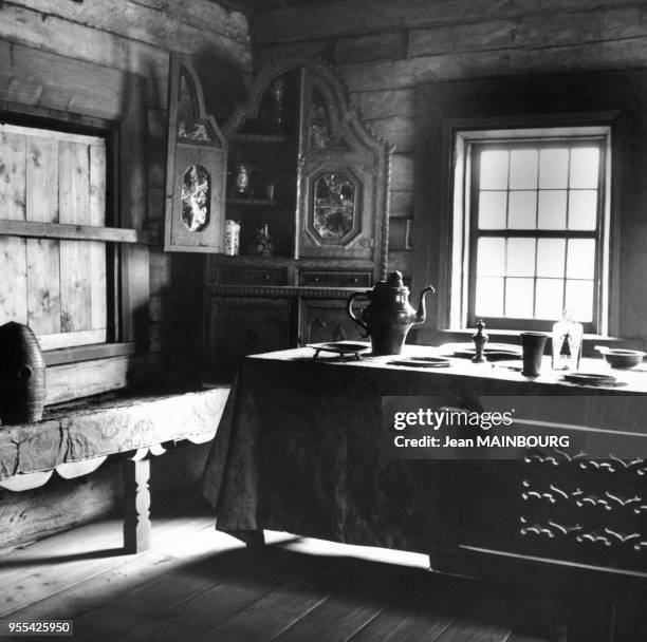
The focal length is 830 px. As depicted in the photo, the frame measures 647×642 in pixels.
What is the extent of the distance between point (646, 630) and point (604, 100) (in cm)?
287

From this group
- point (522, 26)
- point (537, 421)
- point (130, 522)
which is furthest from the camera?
point (522, 26)

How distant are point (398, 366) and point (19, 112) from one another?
2.29m

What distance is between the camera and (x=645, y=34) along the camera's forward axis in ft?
14.9

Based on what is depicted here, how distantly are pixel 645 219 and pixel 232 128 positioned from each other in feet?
8.10

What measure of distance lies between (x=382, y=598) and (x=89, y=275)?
2.39 meters

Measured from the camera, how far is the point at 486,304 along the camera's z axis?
207 inches

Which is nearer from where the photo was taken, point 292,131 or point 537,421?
point 537,421

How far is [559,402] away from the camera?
308cm

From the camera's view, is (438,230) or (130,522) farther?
(438,230)

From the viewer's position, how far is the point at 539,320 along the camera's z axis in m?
5.07

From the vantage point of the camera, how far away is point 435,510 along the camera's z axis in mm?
3352

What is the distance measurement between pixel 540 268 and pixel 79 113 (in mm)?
2846

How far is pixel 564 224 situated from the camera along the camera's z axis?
502 centimetres

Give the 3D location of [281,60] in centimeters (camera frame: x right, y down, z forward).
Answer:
(-25, -159, 505)

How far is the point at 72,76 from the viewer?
4359 millimetres

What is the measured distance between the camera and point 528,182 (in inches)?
201

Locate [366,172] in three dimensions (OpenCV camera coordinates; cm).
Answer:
(26, -90, 504)

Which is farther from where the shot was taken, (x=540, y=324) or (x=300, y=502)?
(x=540, y=324)

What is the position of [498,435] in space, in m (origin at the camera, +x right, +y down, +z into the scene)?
(0.68, 0.44, 3.21)

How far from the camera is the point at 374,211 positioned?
503 centimetres

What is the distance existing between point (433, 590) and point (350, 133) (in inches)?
109

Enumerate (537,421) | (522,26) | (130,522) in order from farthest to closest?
(522,26)
(130,522)
(537,421)
